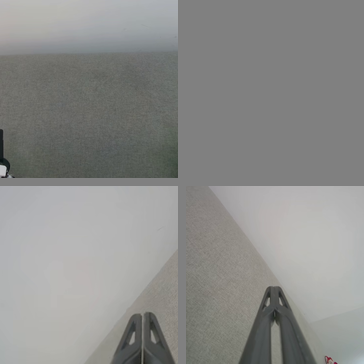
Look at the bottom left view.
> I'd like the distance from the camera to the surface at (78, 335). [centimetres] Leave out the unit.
71.3
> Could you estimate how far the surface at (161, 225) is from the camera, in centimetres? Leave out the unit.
54.3
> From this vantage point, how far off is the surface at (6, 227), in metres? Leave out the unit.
0.564
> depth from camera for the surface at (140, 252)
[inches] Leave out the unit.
23.0
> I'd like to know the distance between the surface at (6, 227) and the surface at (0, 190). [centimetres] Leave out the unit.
9.0
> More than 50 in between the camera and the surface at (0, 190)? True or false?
False.
